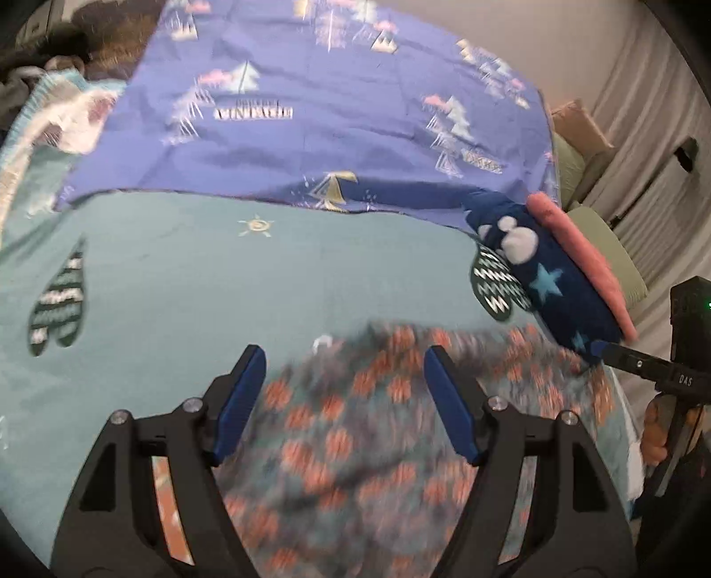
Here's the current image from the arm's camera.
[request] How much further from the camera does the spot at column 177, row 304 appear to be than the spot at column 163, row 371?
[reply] 3.5 centimetres
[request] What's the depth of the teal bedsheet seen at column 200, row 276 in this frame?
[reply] 23.8 centimetres
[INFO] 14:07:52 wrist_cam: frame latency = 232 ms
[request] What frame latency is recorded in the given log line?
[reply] 232 ms
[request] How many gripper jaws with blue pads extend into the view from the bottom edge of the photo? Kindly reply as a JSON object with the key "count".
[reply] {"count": 2}
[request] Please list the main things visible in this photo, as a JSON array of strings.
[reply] ["bed", "teal bedsheet", "purple printed fabric", "floral fabric", "dark blue item with stars", "pink item", "cushions", "curtain", "gripper jaws", "hand-held device", "hand"]
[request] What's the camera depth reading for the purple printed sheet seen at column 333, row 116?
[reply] 51.2 centimetres
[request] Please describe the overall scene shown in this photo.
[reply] The photo shows a bed covered with a teal sheet, with a purple printed fabric spread across its far part and a crumpled floral fabric lying nearest the camera. Two black gripper jaws with blue pads reach in from the bottom, and a hand beside another black device is visible at the right edge. Cushions and a pale curtain can be seen in the background on the right.
